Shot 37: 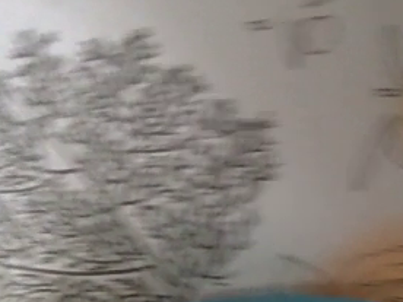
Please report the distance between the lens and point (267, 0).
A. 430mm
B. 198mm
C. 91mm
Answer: C. 91mm
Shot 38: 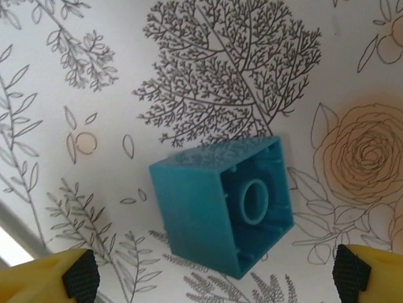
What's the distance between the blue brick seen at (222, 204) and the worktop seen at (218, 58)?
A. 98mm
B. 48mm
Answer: B. 48mm
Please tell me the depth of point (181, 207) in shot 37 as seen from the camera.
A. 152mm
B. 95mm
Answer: B. 95mm
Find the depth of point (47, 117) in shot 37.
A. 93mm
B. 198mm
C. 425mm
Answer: A. 93mm
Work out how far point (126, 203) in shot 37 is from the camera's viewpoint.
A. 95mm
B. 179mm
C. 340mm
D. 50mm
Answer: A. 95mm
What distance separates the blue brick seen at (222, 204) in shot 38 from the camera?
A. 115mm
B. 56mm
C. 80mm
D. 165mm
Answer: C. 80mm
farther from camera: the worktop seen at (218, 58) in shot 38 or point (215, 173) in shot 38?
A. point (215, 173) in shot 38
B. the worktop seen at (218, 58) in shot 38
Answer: B. the worktop seen at (218, 58) in shot 38
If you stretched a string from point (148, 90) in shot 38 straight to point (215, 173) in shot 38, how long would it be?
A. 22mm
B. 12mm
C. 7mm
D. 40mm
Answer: D. 40mm
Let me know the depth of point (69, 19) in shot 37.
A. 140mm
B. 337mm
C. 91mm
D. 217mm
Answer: C. 91mm
